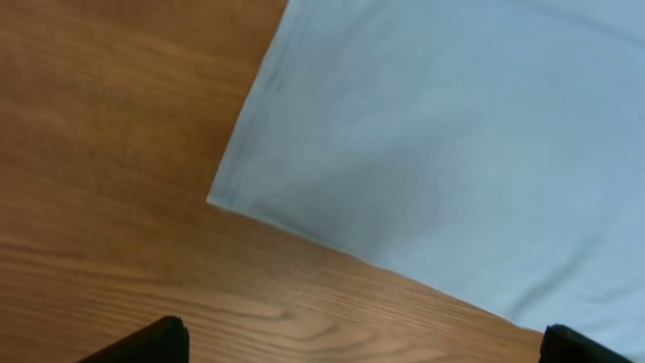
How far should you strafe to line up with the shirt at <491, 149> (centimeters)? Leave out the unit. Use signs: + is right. 8.2
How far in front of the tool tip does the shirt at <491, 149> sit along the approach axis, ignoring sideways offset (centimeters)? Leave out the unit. 16.2
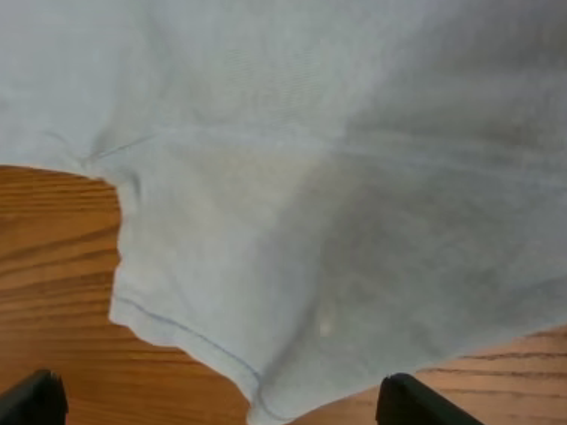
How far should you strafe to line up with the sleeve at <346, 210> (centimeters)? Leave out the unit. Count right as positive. 4.6
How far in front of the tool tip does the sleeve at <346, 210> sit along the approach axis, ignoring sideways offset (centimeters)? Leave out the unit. 9.3
